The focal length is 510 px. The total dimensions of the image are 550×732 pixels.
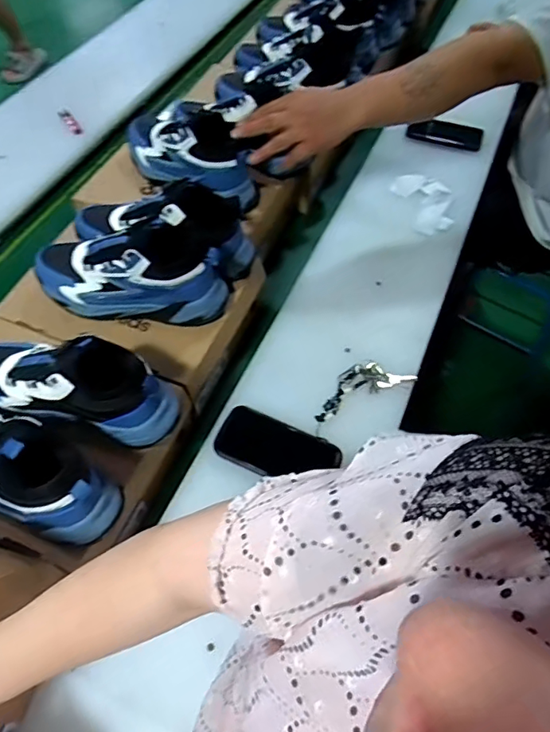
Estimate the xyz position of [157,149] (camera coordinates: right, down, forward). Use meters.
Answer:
(-0.196, -0.360, 0.850)

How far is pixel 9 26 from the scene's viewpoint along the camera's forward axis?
2.291 metres

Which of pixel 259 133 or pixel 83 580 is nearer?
pixel 83 580

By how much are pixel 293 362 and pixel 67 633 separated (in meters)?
0.494

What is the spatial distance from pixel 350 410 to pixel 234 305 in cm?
22.9

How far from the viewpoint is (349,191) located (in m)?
1.030

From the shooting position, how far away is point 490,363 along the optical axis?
1.620 metres

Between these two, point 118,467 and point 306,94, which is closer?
point 118,467

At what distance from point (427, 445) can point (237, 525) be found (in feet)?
0.402

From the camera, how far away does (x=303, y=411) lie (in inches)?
28.53

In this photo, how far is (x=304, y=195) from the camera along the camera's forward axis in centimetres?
99.4

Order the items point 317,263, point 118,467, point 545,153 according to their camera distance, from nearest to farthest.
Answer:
point 118,467, point 317,263, point 545,153

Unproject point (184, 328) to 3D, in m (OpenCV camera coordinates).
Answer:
(-0.127, -0.053, 0.711)

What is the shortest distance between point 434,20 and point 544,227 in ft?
2.392

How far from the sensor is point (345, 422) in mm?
718

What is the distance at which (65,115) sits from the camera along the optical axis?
3.572ft

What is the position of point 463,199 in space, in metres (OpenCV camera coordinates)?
(0.362, -0.320, 0.977)

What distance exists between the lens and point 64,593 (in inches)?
13.84

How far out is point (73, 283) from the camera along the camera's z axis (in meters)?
0.689

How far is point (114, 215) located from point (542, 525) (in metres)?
0.708

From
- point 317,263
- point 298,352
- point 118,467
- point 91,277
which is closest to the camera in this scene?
point 118,467

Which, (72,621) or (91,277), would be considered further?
(91,277)

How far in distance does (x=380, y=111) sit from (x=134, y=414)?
0.586m
